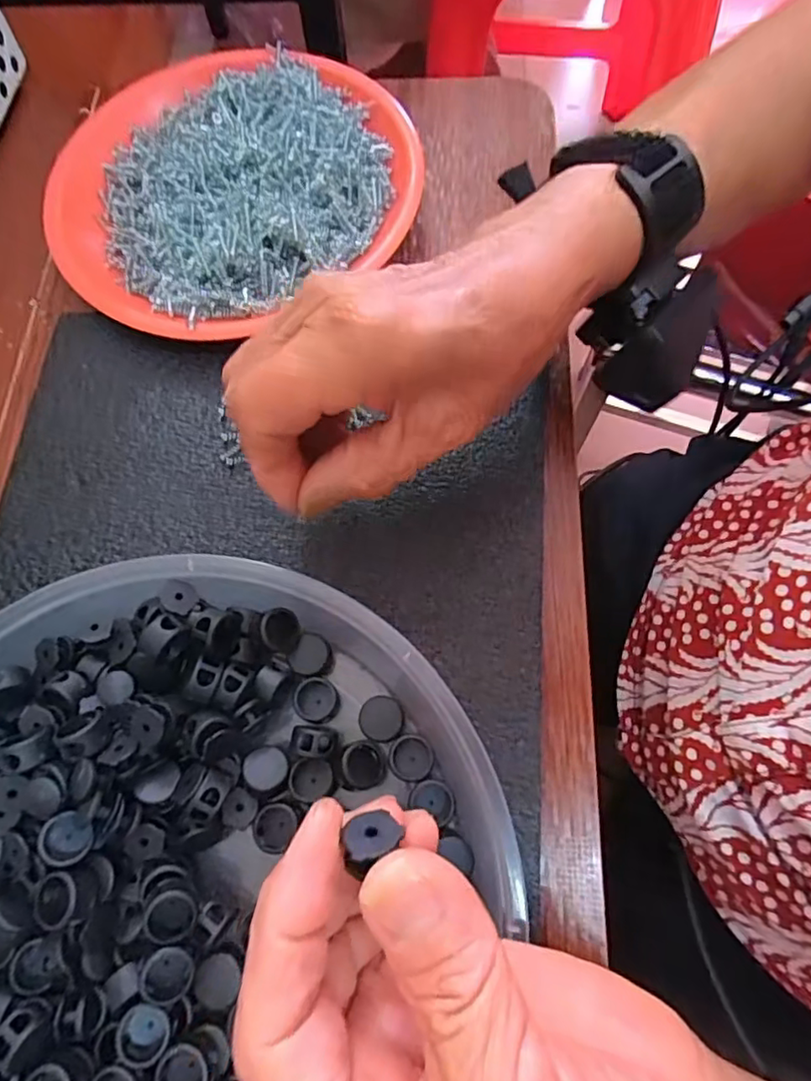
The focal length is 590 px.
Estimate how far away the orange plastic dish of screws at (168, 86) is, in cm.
31.8
